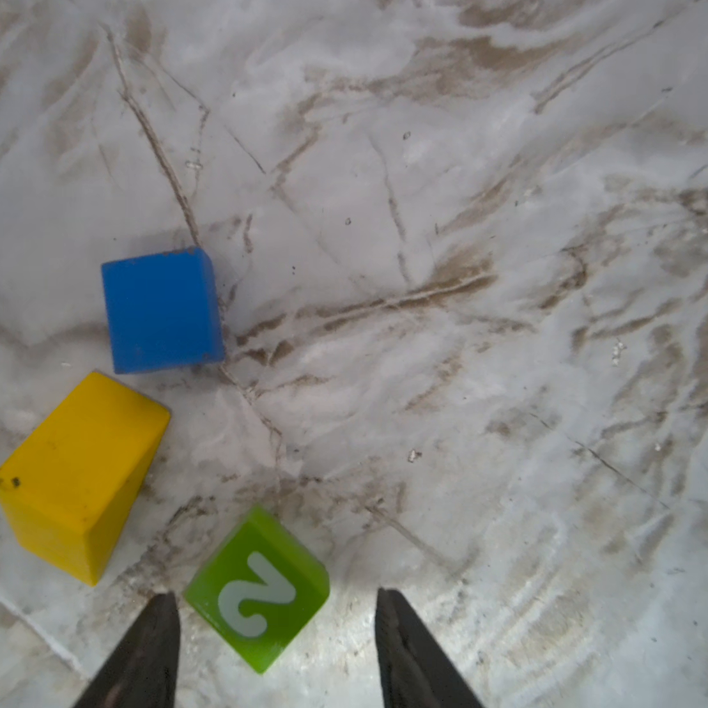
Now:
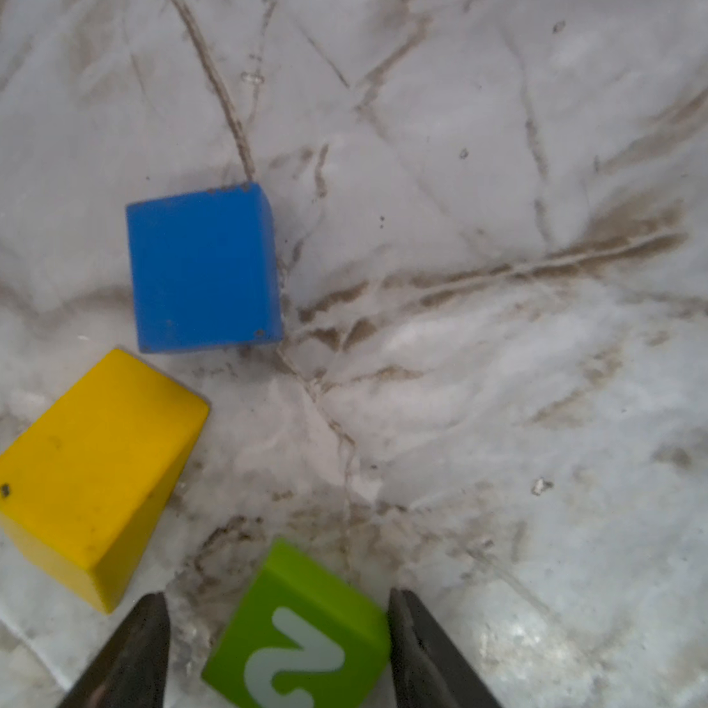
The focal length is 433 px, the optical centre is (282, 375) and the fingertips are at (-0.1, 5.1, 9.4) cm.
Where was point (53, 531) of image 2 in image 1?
[56, 510]
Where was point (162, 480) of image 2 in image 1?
[136, 469]
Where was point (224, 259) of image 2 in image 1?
[177, 302]
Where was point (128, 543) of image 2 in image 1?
[112, 518]
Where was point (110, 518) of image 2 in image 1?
[98, 498]
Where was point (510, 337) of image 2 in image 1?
[387, 350]
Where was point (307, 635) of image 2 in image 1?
[270, 574]
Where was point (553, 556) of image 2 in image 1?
[425, 505]
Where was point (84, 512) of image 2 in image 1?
[78, 494]
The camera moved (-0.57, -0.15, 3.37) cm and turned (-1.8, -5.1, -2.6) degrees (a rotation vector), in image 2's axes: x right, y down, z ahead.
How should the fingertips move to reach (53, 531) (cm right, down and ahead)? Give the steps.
Same point in image 1: (56, 510)
Lens distortion: small
Corrected for the turn = (56, 510) rotated by (1.8, 5.1, 2.6) degrees = (99, 481)
Shift in y = 481 - 531 = -50 px
Pixels from centre = 481 - 375 = 106 px
Depth = (focal length * move down - pixels from centre * move ahead) / shift = (433 * (-0.15) - 106 * 3.37) / (-50) = (-64.95 - 357.22) / (-50) = -422.17 / (-50) = 8.4 cm
Right of the camera ~ -4.4 cm
Down from the camera ~ 2.8 cm
From the fingertips = (right, down, depth) - fingertips = (-4.4, 2.8, 8.4) - (-0.1, 5.1, 9.4) = (-4.3, -2.3, -1.0) cm
Between the fingers? no
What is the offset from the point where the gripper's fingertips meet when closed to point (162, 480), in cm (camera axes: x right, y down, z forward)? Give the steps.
Same point in image 1: (136, 469)
Lens distortion: small
Corrected for the turn = (136, 469) rotated by (1.8, 5.1, 2.6) degrees = (175, 447)
Shift in y = 447 - 480 = -33 px
Pixels from centre = 447 - 375 = 72 px
Depth = (focal length * move down - pixels from centre * move ahead) / shift = (433 * (-0.15) - 72 * 3.37) / (-33) = (-64.95 - 242.64) / (-33) = -307.59 / (-33) = 9.3 cm
Right of the camera ~ -2.6 cm
Down from the camera ~ 2.1 cm
From the fingertips = (right, down, depth) - fingertips = (-2.6, 2.1, 9.3) - (-0.1, 5.1, 9.4) = (-2.5, -3.0, -0.1) cm
Between the fingers? no
